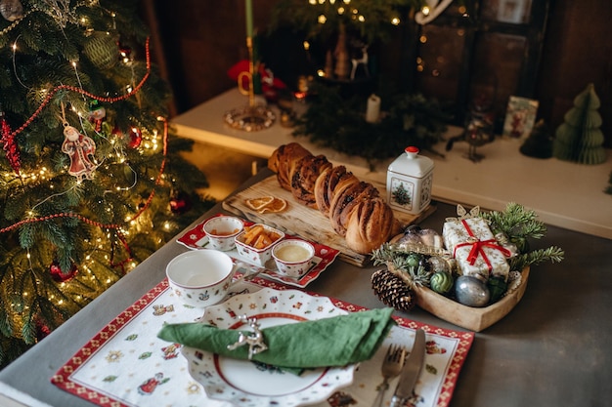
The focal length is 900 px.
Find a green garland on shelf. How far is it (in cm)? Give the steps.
Location: (371, 137)
Edge pixels: (297, 121), (446, 127)
Size in pixels = √((446 - 297)² + (127 - 121)²) = 149 px
Actual size ≈ 33.6 cm
Depth = focal length × actual size / size in pixels = 900 × 33.6 / 149 = 203.0 cm
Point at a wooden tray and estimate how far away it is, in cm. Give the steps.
Location: (305, 218)
Edge pixels: (223, 202), (424, 218)
Size in pixels = √((424 - 223)² + (218 - 202)²) = 202 px
Actual size ≈ 36.2 cm
Depth = focal length × actual size / size in pixels = 900 × 36.2 / 202 = 161.3 cm
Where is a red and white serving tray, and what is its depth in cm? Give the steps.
Location: (269, 270)
Edge pixels: (179, 237), (324, 268)
Size in pixels = √((324 - 179)² + (268 - 237)²) = 148 px
Actual size ≈ 24.7 cm
Depth = focal length × actual size / size in pixels = 900 × 24.7 / 148 = 150.2 cm
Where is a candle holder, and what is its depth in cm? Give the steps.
Location: (252, 109)
Edge pixels: (248, 36), (250, 131)
Size in pixels = √((250 - 248)² + (131 - 36)²) = 95 px
Actual size ≈ 23.6 cm
Depth = focal length × actual size / size in pixels = 900 × 23.6 / 95 = 223.6 cm
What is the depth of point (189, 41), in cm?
254.6
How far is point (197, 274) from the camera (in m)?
1.439
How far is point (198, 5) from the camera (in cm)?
245.8
